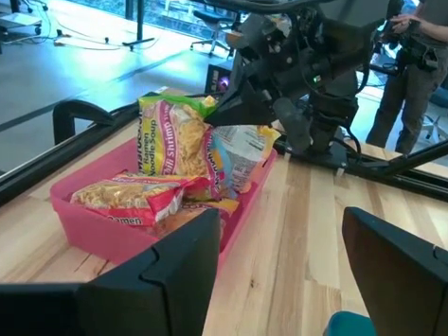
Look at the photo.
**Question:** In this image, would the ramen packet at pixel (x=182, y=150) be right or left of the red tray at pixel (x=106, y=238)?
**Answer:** right

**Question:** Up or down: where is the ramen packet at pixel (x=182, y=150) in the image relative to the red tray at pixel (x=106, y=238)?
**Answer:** up

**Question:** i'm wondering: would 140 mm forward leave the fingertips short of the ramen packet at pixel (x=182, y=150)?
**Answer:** yes

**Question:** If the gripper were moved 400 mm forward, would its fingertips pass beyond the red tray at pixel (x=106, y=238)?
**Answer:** yes

